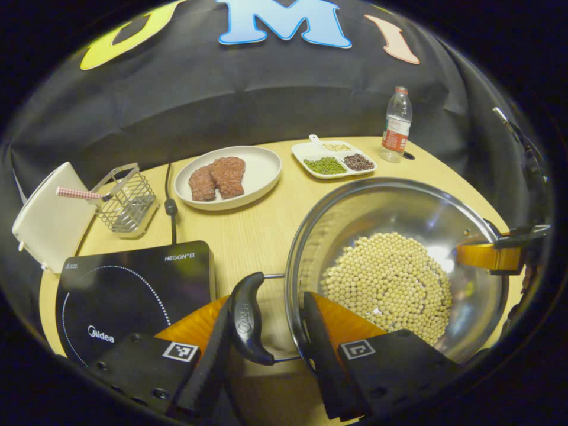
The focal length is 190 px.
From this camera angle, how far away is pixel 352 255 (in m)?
0.213

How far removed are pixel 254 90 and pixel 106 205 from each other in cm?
49.9

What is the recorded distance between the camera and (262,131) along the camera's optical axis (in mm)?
460

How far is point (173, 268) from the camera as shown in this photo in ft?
0.508

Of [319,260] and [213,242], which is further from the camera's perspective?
[213,242]

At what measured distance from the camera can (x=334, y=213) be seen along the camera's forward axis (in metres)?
0.202

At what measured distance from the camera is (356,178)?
14.01 inches

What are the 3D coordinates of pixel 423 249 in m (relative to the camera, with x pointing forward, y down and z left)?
(0.206, 0.056, -0.197)

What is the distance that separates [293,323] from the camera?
107 millimetres

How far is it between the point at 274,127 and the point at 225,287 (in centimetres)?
44.9

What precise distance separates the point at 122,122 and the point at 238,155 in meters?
0.349

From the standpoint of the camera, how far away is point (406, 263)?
0.196 metres

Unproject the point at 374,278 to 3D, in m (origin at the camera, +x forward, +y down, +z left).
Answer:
(0.188, 0.085, -0.105)

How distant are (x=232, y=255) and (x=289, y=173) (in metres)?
0.224

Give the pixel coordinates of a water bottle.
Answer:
(396, 124)

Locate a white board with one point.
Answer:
(47, 219)

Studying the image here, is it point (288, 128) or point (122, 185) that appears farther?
point (288, 128)

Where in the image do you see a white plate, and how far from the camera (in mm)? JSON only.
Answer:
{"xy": [257, 171], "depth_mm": 370}

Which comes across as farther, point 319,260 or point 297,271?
point 319,260

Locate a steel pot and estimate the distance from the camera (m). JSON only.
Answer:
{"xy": [396, 207], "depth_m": 0.226}

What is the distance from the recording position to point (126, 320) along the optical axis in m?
0.100

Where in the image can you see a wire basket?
(127, 201)

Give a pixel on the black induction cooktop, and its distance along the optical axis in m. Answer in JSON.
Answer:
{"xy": [124, 290], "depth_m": 0.126}
